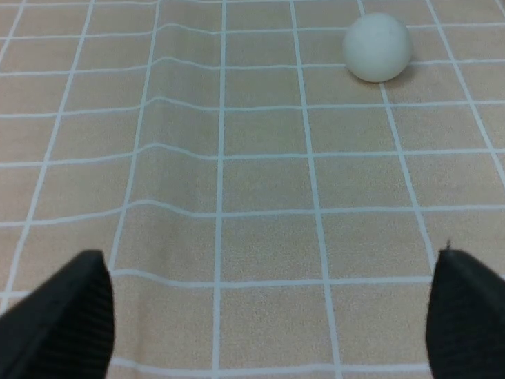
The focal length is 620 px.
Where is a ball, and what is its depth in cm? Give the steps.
Position in the image: (377, 43)
Endpoints: (352, 73), (401, 24)
Size in the image = √((401 − 352)² + (73 − 24)²) = 69 px
Physical size ≈ 3.9 cm
Distance = focal length × physical size ÷ size in the image = 620 × 3.9 ÷ 69 = 35.0 cm
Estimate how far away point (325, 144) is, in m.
0.335
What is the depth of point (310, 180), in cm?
31.6
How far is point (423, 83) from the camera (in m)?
0.372
